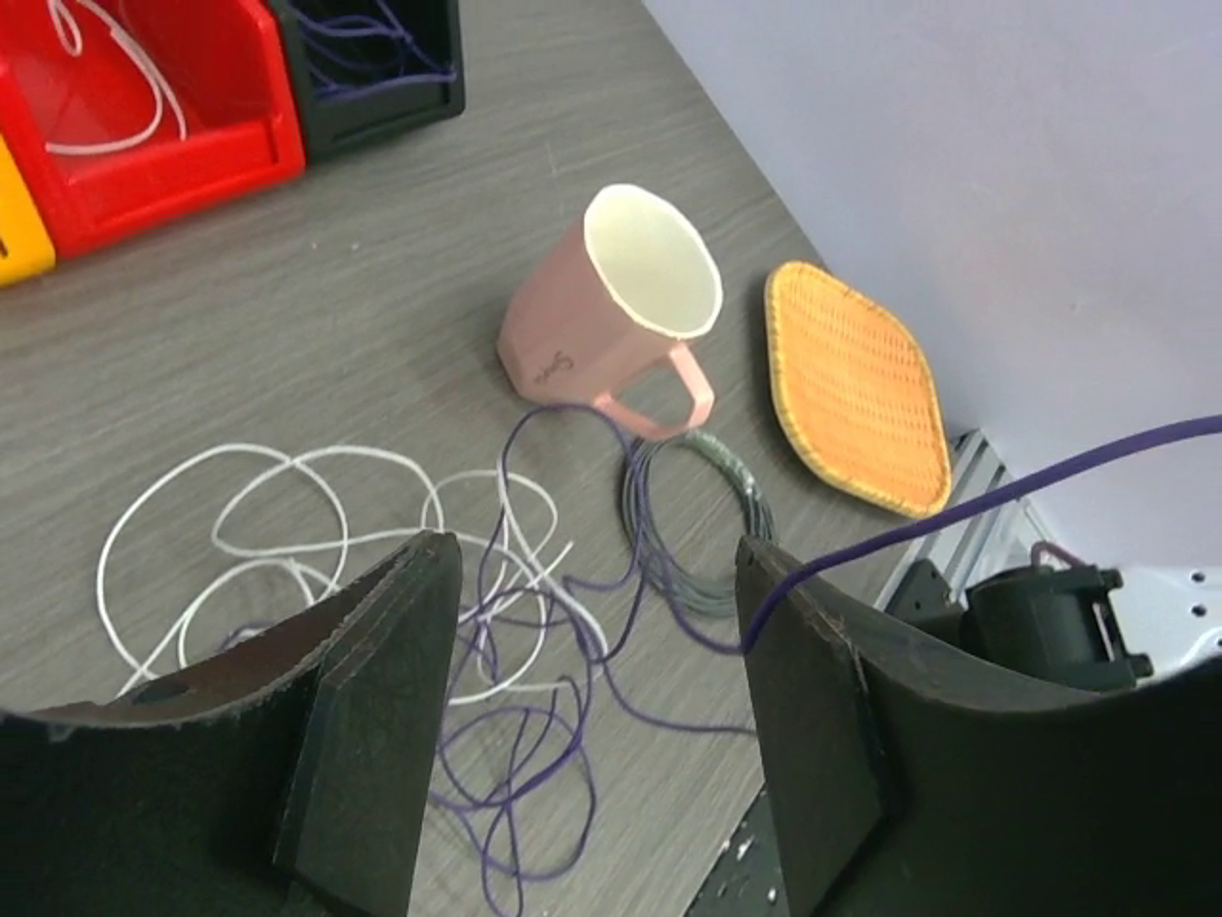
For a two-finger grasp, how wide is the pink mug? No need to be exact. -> 9 cm
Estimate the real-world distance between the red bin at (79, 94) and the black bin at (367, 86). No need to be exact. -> 13 cm
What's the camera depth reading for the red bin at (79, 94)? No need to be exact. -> 34 cm
